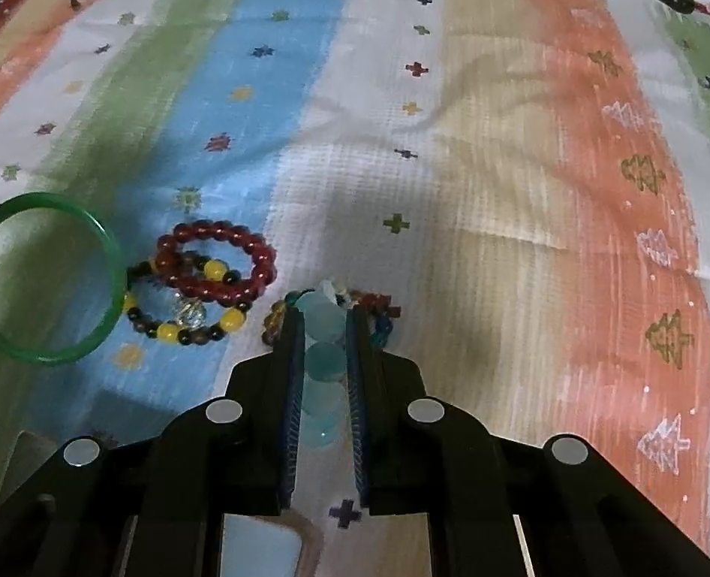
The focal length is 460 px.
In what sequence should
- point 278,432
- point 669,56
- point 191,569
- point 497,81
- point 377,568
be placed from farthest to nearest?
point 669,56, point 497,81, point 377,568, point 278,432, point 191,569

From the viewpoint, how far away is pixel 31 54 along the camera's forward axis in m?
0.40

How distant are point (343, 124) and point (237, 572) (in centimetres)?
29.8

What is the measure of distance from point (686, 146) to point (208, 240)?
400 mm

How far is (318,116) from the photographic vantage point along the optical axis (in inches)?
12.94

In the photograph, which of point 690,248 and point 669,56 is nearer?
point 690,248

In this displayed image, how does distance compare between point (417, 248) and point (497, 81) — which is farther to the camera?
point (497, 81)

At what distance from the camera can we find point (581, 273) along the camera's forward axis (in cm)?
26.7

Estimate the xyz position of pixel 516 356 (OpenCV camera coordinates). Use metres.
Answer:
(0.091, 0.040, 0.248)

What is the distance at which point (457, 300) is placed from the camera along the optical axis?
26.3 cm

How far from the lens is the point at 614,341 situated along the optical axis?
24.8cm

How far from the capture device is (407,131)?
0.32 m

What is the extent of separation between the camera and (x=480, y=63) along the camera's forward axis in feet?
1.18

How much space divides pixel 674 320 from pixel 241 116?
13.78 inches

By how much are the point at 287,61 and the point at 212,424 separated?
36.4 cm

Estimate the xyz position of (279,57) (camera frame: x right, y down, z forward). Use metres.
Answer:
(-0.066, -0.202, 0.366)

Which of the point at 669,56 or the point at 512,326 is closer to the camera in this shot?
the point at 512,326

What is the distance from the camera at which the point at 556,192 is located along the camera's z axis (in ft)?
0.96

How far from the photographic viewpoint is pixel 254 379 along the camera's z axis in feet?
0.30

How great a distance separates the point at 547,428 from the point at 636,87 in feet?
1.08

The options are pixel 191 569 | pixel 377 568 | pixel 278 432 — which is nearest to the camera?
pixel 191 569

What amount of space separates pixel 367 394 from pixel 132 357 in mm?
214

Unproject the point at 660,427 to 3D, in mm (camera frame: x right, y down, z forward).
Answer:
(181, 91, 225)
